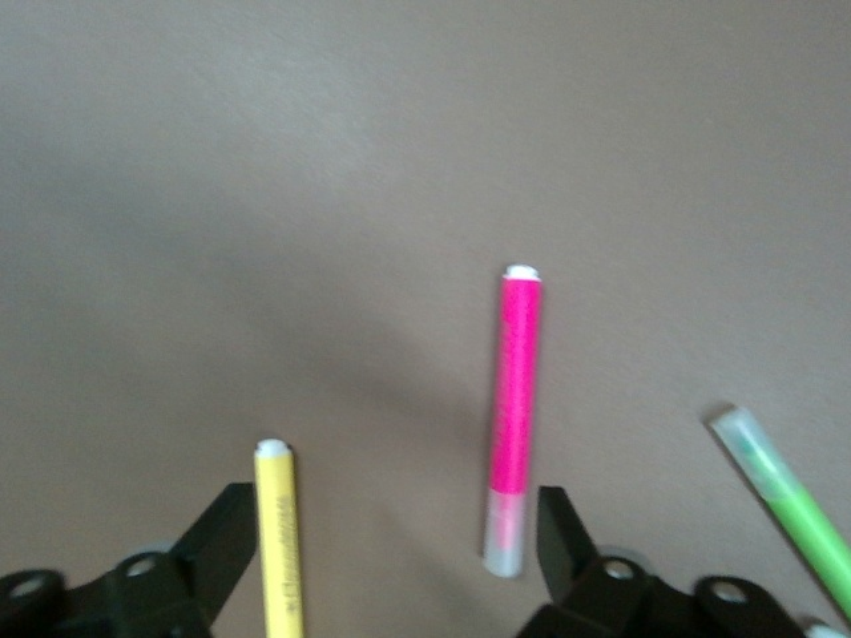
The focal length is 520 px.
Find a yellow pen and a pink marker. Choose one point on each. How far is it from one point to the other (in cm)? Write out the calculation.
Yellow pen: pixel (277, 533), depth ≈ 23.2 cm
Pink marker: pixel (512, 414), depth ≈ 21.8 cm
Gap across the image ≈ 11.9 cm
Depth gap = 23.2 - 21.8 = 1.4 cm
Straight-line distance = √(gap across the image² + depth gap²) = √(11.9² + 1.4²) = 12.0 cm
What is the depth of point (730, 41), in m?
0.216
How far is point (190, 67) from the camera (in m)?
0.258
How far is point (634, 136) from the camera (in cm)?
22.2
